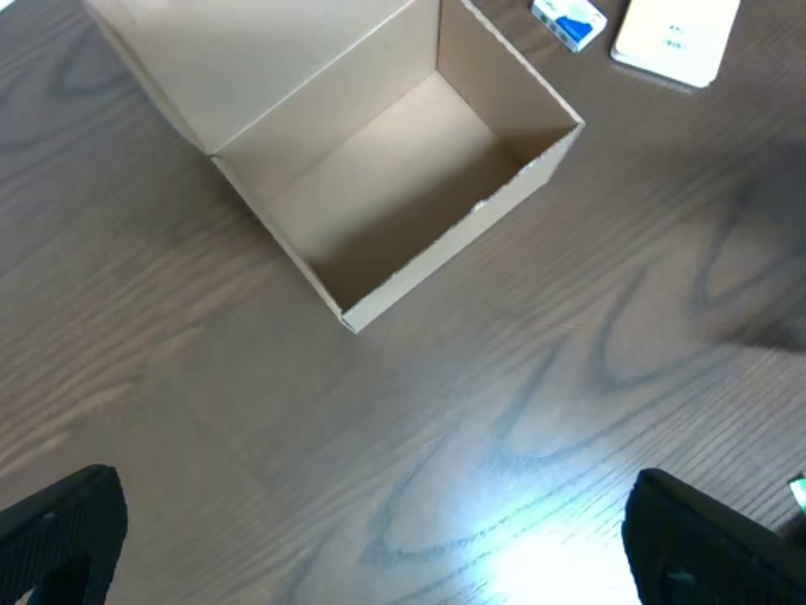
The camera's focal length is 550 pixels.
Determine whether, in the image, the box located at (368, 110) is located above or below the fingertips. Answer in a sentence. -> In the image, the box located at (368, 110) is above the fingertips.
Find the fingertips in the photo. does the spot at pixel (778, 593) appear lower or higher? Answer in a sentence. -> The spot at pixel (778, 593) is lower in the photo.
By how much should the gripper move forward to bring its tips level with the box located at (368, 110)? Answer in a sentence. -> The remaining forward travel before the fingers are even with the box located at (368, 110) is 0.376m.
